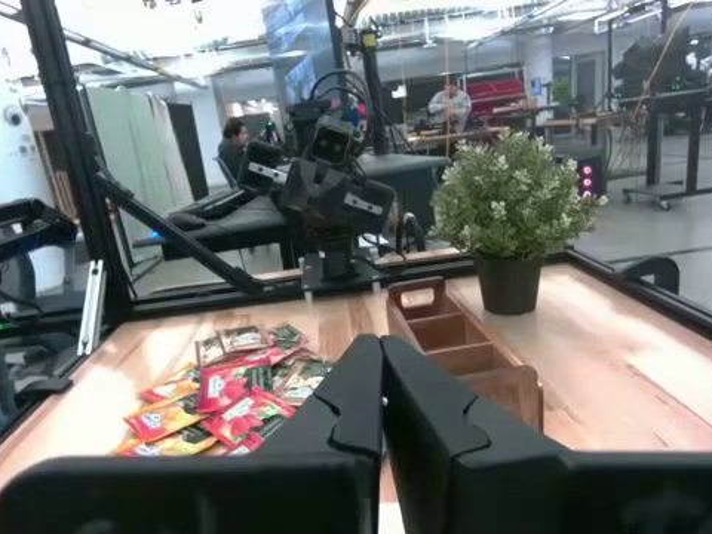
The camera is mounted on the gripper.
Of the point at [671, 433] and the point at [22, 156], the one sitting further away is the point at [22, 156].
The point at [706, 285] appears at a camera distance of eight feet.
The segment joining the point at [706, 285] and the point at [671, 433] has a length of nine feet.
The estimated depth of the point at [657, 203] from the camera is ten feet.
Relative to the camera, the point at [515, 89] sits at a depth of eleven feet.
